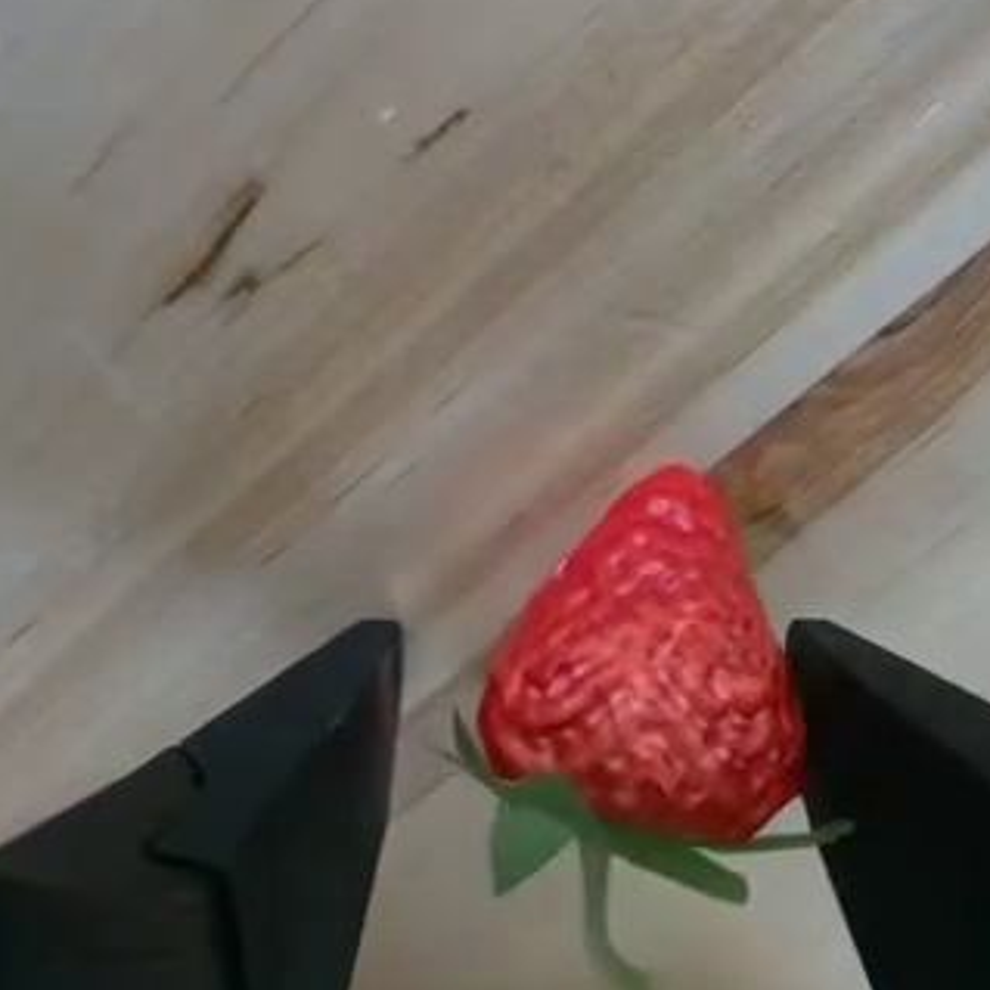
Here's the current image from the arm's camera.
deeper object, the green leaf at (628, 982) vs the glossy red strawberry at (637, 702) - The green leaf
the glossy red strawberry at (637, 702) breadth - 0.03 metres
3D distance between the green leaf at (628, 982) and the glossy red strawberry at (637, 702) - 0.08 metres
